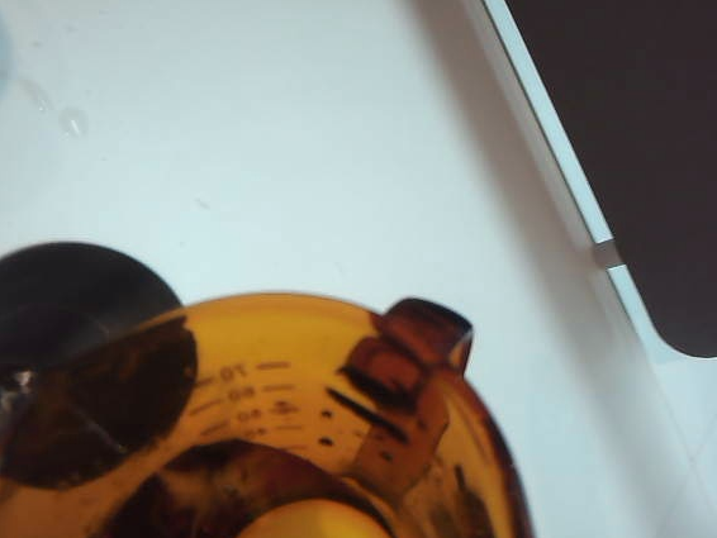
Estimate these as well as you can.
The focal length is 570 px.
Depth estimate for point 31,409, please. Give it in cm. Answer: 6 centimeters
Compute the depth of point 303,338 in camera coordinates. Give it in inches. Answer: 3 inches
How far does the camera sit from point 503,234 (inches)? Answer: 16 inches
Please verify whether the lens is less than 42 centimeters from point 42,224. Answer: yes
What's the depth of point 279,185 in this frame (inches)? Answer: 12 inches
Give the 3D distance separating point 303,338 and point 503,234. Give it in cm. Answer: 36 centimeters
